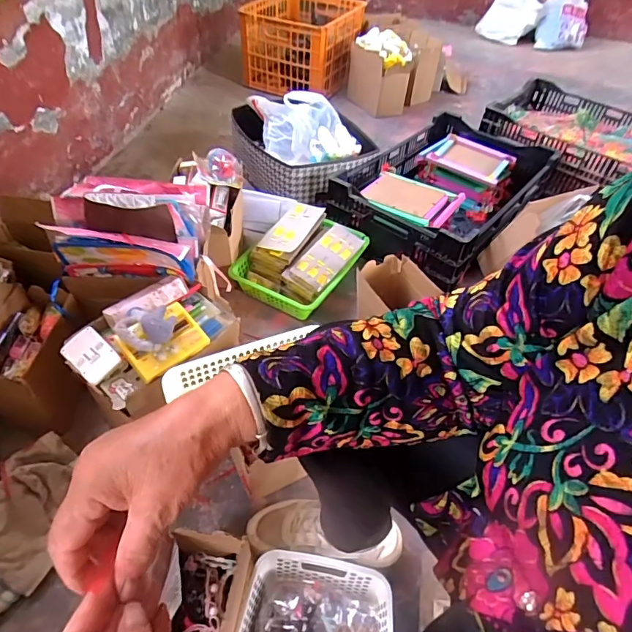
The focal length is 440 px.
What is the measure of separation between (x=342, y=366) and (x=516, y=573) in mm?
155

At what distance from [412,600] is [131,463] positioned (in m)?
0.610

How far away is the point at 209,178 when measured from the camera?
1.011 metres

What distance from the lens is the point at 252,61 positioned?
2.048 meters

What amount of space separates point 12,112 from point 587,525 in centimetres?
140.1

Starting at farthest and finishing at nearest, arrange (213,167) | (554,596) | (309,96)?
(309,96)
(213,167)
(554,596)

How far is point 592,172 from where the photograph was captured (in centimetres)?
131.8

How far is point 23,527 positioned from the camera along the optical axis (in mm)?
676

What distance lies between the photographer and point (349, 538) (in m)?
0.638

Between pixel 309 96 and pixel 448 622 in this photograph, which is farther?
pixel 309 96

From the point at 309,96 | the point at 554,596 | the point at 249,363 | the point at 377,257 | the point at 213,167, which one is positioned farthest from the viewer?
the point at 309,96

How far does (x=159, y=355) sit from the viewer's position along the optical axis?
662 millimetres

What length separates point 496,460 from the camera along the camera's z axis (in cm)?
27.8

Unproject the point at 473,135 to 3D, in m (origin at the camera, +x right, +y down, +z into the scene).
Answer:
(0.500, -0.572, 1.412)

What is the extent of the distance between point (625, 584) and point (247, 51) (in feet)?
7.650

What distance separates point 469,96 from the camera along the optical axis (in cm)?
213.9

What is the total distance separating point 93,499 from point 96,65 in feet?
5.209

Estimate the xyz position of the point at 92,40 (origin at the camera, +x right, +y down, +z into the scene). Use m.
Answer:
(-0.701, -0.864, 1.396)

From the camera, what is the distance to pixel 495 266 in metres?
1.146

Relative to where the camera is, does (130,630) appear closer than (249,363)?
Yes

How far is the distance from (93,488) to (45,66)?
4.495 feet

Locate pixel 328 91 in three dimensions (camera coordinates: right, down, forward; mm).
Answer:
(61, -1065, 2106)

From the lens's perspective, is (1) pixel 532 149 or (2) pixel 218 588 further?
(1) pixel 532 149
